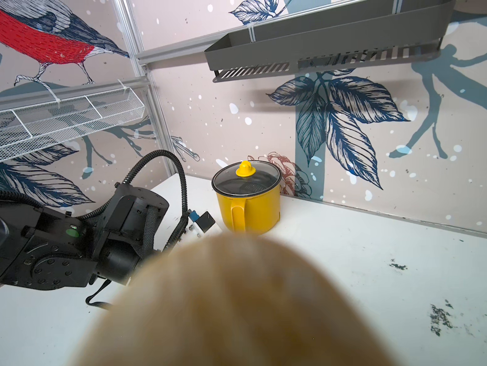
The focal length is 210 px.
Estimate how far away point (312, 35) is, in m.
0.33
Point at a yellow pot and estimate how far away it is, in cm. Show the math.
Location: (245, 183)
Opposite edges: (217, 196), (280, 198)
Apparent size = sqrt((280 - 217)**2 + (198 - 196)**2) = 63 px
Actual size ~ 14.8 cm
Distance from the camera = focal length * actual size / apparent size = 210 * 14.8 / 63 = 49.3 cm
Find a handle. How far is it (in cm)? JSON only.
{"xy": [239, 224], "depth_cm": 44.4}
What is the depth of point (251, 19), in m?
0.52
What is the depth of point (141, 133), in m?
0.81
